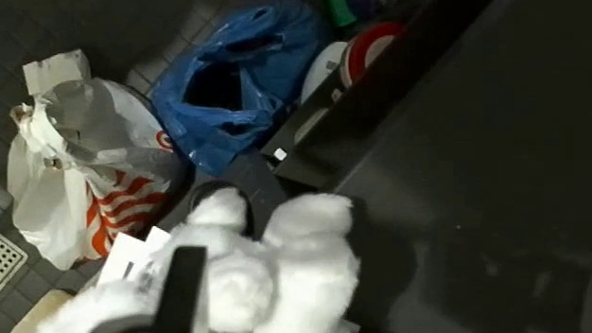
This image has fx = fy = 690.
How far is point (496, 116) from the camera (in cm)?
37.7
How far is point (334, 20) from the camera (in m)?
1.278
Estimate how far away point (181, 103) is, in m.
1.017
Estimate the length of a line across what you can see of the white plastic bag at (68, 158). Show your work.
Actual span ≈ 27.7 cm
Edge pixels: (14, 199), (144, 102)
Span in pixels = sqrt((144 - 14)^2 + (199 - 102)^2) = 162 px
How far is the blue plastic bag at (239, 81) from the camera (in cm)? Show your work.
Actual span ≈ 33.1 cm
Edge pixels: (171, 138), (319, 17)
Span in pixels = sqrt((319 - 171)^2 + (138 - 17)^2) = 191 px
Depth = focal length * actual span / span in pixels = 690 * 33.1 / 191 = 119.6 cm
